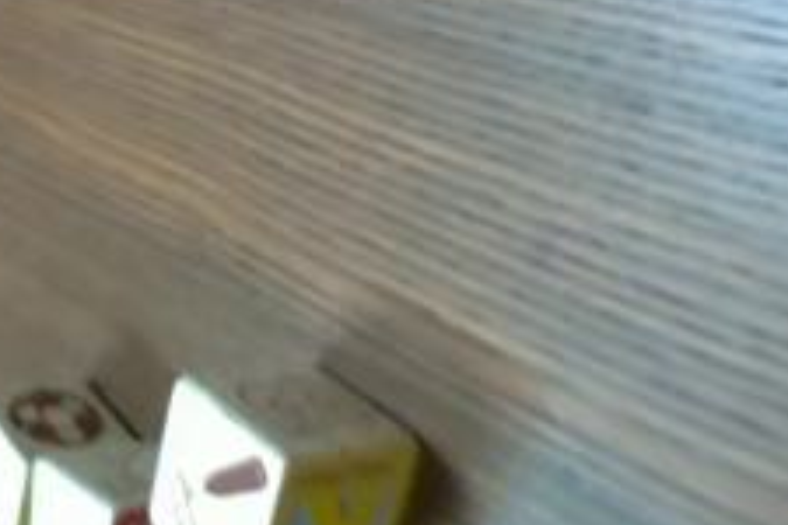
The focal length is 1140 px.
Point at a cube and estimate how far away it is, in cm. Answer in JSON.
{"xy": [288, 463], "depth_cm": 16.9}
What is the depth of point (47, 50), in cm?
26.5
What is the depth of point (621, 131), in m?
0.153
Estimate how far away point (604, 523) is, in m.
0.162
